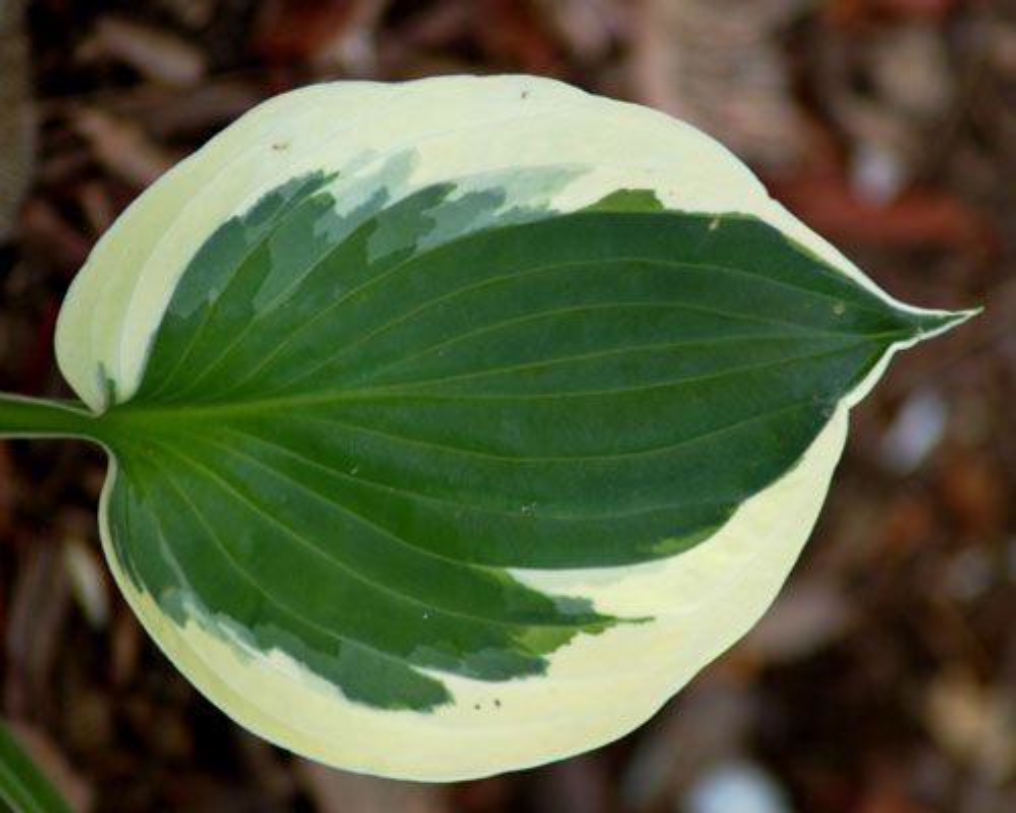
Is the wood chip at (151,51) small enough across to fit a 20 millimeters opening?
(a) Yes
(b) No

a

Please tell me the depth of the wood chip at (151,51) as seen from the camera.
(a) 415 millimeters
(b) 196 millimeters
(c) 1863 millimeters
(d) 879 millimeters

a

